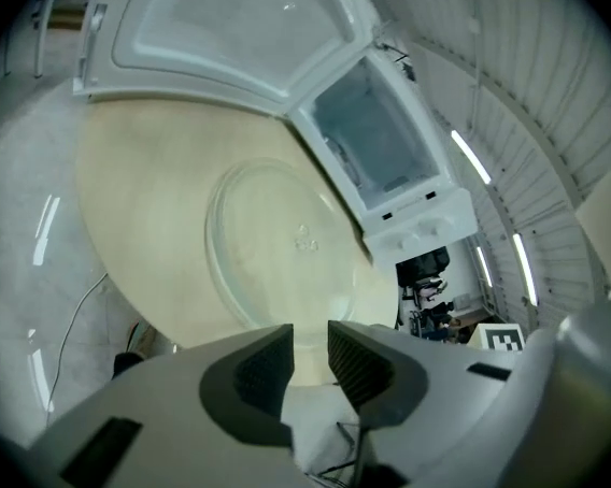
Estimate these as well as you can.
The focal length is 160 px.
* **more distant of pixel <408, 210> / pixel <240, 187>:** pixel <408, 210>
* **nearest pick (pixel <349, 174>, the plate @ <278, 241>):** the plate @ <278, 241>
* **sensor-to-pixel <290, 172> distance:** 267 mm
* **depth at pixel <218, 196>:** 152 mm
* **pixel <256, 175> observed depth:** 202 mm
* **depth of pixel <349, 109>:** 435 mm
